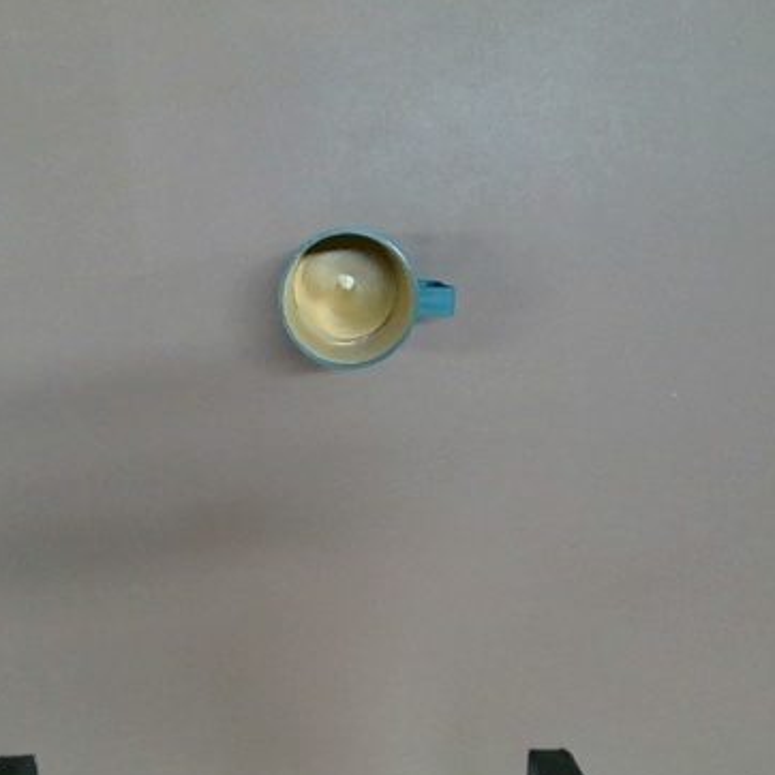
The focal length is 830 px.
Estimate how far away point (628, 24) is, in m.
0.521
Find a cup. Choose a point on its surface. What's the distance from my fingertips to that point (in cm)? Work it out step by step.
Where the fingertips would meet: pixel (284, 767), depth ≈ 16.4 cm
Cup: pixel (350, 300), depth ≈ 56.8 cm
Forward = object depth - fingertip depth = 56.8 - 16.4 = 40.4 cm
Right of the fingertips ≈ 1.8 cm
Down from the fingertips ≈ -17.3 cm
Distance = √(forward² + right² + down²) = √(40.4² + 1.8² + (-17.3)²) = 44.0 cm
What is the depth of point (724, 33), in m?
0.523
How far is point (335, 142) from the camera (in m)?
0.542
